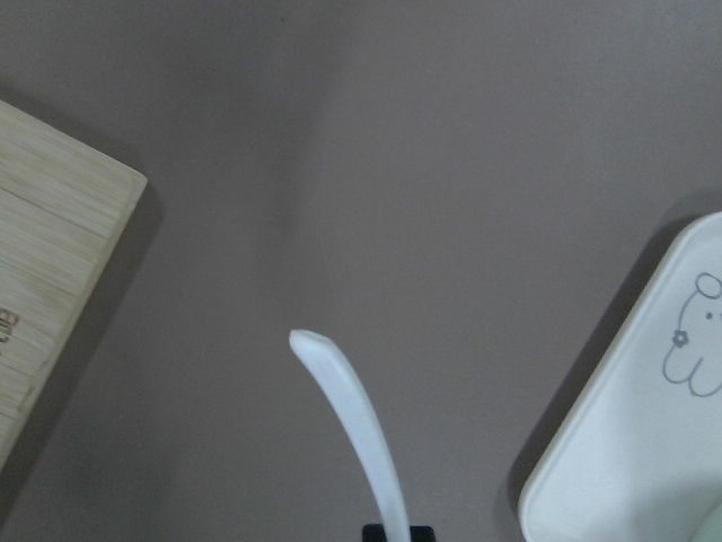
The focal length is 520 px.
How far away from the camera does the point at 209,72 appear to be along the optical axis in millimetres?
255

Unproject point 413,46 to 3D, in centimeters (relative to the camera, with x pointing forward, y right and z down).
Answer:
(26.3, 2.6, -11.4)

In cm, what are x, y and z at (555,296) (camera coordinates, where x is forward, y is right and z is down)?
(28.6, 10.6, 1.2)

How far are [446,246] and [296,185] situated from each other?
0.084 meters

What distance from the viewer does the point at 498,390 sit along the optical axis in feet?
0.949

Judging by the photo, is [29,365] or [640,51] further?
[640,51]

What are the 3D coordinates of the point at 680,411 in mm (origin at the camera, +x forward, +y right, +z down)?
(301, 184, 79)

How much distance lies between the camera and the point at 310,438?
0.282 meters

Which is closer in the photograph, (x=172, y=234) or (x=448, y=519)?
(x=172, y=234)

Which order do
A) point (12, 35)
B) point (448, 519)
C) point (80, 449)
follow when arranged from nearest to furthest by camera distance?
point (12, 35) < point (80, 449) < point (448, 519)

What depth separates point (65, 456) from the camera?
0.882 ft

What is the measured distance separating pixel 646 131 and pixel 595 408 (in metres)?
0.154

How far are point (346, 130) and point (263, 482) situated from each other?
19.1 centimetres

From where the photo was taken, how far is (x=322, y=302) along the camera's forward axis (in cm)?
27.3

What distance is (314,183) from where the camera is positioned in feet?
0.873

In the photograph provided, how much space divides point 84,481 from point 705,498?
13.85 inches

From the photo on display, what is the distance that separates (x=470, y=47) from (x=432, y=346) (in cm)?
15.5

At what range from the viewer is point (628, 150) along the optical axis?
28.1 cm

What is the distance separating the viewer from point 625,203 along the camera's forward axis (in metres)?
0.284

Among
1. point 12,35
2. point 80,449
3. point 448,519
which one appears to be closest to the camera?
point 12,35

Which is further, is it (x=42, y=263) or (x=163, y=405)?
(x=163, y=405)

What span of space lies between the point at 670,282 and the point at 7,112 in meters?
0.346

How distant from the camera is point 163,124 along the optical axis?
0.839 feet
